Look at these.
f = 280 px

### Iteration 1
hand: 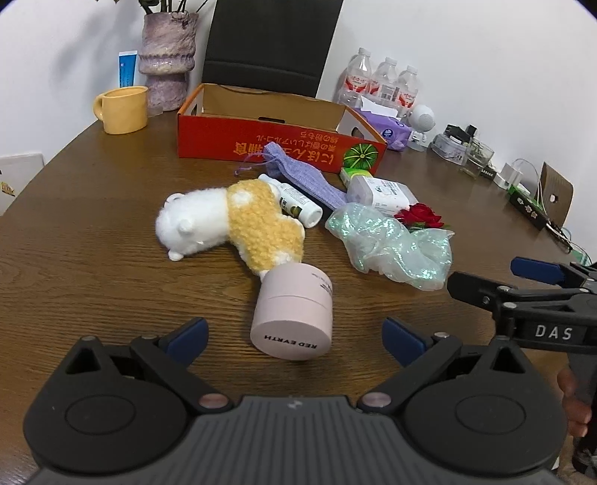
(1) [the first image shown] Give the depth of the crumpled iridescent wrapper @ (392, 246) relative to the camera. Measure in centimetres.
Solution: 24.2 cm
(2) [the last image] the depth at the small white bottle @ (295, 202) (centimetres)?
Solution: 30.6 cm

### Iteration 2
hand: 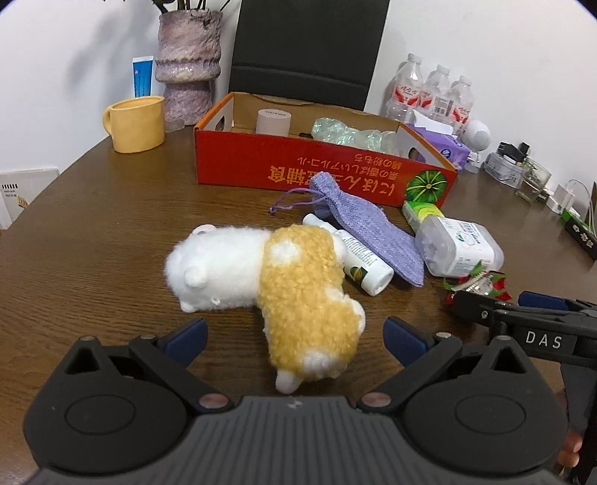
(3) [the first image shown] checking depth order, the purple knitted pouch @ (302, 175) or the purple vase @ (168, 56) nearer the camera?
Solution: the purple knitted pouch
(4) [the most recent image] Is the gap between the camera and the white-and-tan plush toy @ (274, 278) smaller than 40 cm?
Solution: yep

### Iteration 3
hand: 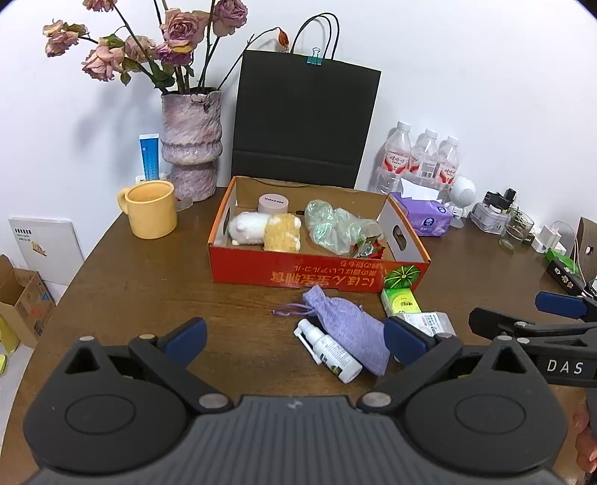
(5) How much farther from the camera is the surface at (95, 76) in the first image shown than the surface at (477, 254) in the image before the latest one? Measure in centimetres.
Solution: 26.1 cm
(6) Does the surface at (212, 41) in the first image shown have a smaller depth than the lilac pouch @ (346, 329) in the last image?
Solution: nope
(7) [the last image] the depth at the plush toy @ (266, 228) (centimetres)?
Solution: 43.8 cm
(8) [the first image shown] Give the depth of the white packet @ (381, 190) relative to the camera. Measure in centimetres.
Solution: 33.3 cm
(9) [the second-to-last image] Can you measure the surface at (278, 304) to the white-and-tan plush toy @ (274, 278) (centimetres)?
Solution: 1.6 cm
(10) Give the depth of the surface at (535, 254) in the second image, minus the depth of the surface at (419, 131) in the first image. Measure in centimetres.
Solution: -34.5 cm
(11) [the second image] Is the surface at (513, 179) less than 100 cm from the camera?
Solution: yep
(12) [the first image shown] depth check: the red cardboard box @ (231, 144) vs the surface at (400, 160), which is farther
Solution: the surface at (400, 160)
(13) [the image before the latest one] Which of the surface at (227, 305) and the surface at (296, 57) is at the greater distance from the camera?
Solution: the surface at (296, 57)
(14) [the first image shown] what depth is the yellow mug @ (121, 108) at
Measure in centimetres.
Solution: 37.6 cm
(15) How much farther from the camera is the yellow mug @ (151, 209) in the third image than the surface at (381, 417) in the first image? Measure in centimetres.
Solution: 36.7 cm
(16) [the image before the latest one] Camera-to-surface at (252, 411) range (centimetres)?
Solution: 5.5 cm
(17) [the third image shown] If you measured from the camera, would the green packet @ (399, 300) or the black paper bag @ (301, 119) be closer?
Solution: the green packet
